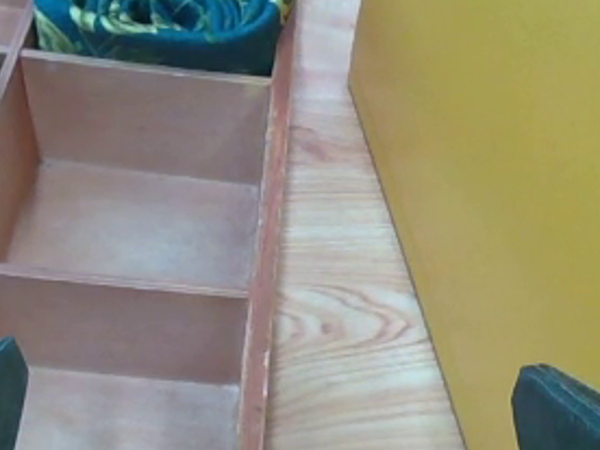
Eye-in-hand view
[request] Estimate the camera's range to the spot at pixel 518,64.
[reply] I'd say 20.1 centimeters.
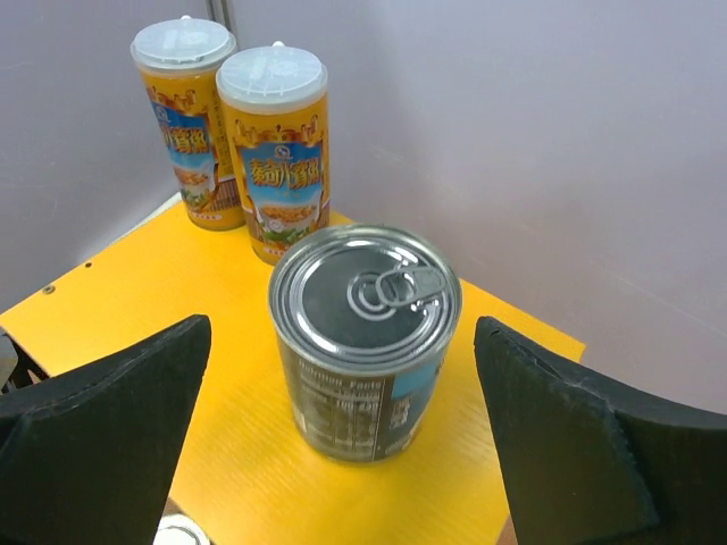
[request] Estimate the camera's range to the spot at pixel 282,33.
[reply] I'd say 66.3 centimeters.
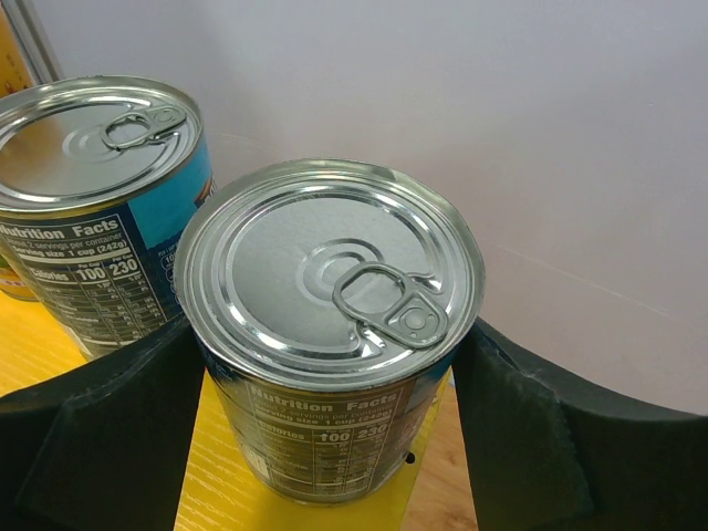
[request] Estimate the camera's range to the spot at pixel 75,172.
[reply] I'd say 14.4 centimeters.
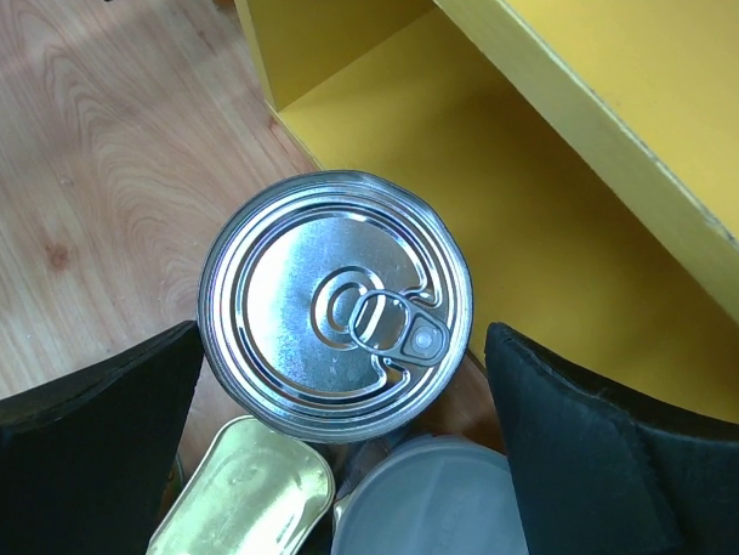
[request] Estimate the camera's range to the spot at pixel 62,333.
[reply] I'd say 24.9 centimeters.
